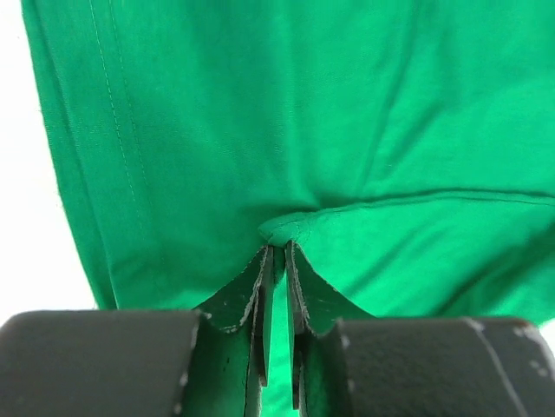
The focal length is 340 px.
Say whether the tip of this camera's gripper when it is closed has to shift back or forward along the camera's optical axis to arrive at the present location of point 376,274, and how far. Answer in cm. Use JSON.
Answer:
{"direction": "forward", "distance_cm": 4.6}

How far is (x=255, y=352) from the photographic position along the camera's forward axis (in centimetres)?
10.0

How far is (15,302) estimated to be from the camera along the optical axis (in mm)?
135

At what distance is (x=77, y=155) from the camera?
0.123 metres

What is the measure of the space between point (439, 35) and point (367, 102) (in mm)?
48

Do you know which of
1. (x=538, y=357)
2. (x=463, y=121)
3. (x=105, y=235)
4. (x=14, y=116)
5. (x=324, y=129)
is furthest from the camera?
(x=463, y=121)

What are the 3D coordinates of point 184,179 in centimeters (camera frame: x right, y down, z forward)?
(-4.0, -1.3, 13.9)

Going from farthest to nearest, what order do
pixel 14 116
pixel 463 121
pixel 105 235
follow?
pixel 463 121, pixel 105 235, pixel 14 116

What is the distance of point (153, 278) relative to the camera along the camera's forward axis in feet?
0.484

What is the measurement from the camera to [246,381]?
80 mm

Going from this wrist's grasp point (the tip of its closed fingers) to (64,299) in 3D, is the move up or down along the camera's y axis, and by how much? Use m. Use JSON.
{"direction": "down", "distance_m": 0.019}

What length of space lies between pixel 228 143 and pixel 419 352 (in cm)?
12.2

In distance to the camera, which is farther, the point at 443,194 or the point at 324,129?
the point at 443,194

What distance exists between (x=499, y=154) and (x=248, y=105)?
6.26 inches

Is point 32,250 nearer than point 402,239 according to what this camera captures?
Yes

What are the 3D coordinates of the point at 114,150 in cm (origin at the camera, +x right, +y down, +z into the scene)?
(-6.3, -2.2, 12.7)

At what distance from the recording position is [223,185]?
0.476 ft

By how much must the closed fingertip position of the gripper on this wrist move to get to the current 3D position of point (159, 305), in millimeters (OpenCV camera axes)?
(-53, 24, 3)

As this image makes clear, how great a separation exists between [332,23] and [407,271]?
143 mm

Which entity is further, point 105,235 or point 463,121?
point 463,121

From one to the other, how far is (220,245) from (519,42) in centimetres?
18.6

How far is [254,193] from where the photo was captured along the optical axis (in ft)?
0.493

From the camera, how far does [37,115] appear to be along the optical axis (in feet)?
0.383

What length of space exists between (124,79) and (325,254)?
119 millimetres

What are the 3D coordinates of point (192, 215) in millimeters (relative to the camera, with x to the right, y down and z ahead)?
(-38, 2, 145)

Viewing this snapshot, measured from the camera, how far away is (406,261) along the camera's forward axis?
0.202 meters

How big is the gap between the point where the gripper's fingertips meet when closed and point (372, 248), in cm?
6.3
